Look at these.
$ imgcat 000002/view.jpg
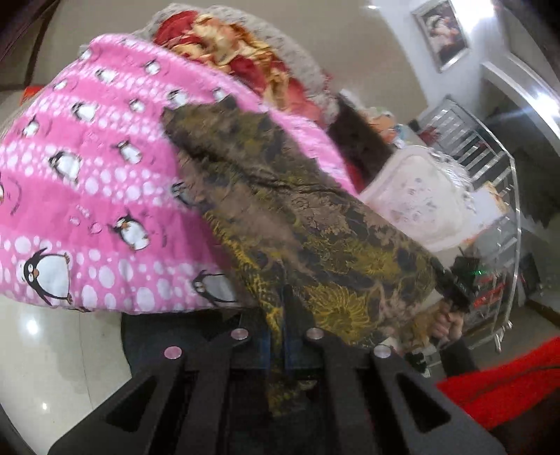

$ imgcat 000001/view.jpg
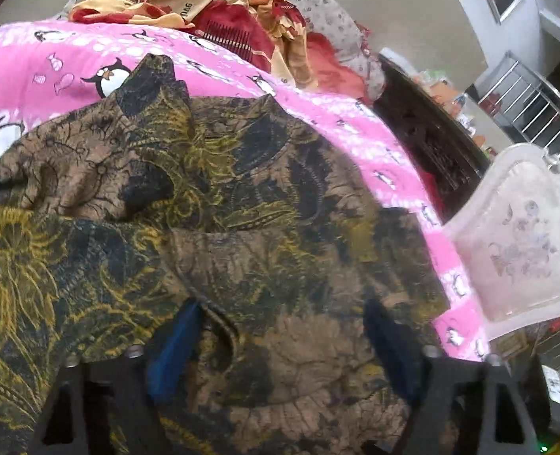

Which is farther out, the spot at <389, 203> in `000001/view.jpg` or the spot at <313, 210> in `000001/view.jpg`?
the spot at <389, 203> in `000001/view.jpg`

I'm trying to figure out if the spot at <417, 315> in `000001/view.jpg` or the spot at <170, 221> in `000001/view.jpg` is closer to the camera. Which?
the spot at <170, 221> in `000001/view.jpg`

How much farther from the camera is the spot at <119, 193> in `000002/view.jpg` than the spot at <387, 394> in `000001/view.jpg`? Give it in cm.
5.5 cm

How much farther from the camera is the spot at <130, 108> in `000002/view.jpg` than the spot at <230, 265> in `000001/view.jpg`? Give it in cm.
13.6 cm

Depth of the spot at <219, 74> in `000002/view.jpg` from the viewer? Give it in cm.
51.4 cm

